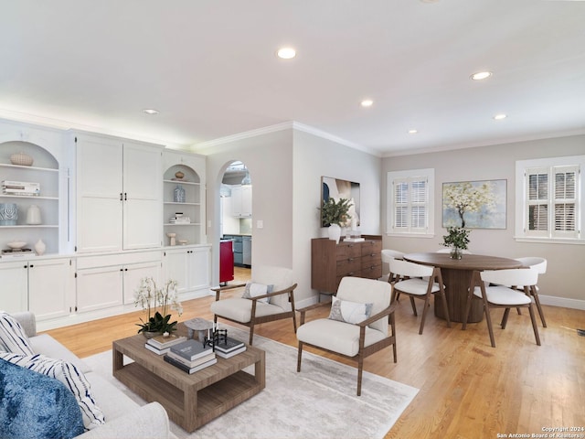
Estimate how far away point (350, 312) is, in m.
2.93
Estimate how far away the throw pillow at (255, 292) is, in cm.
376.2
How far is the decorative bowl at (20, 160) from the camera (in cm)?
411.3
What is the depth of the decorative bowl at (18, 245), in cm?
410.9
